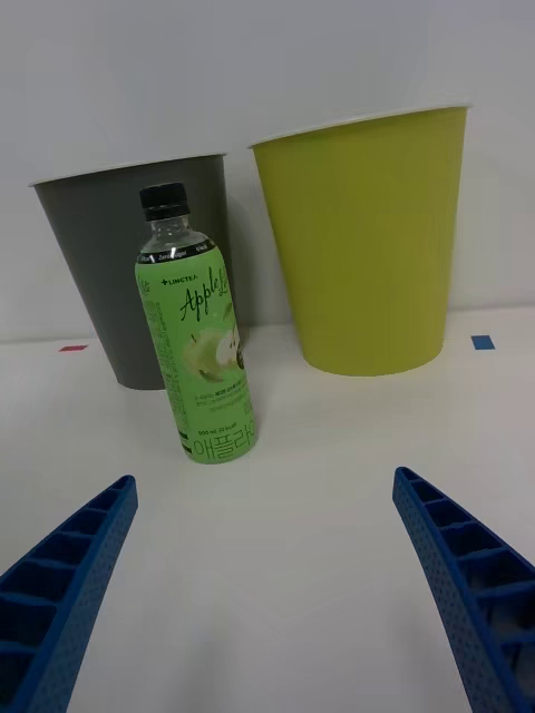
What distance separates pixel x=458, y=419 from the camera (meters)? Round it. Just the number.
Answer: 0.35
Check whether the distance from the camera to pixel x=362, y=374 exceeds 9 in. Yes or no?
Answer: Yes
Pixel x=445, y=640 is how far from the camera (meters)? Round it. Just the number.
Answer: 0.20
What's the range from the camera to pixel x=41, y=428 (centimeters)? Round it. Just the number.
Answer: 45
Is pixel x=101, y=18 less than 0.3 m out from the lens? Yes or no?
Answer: No
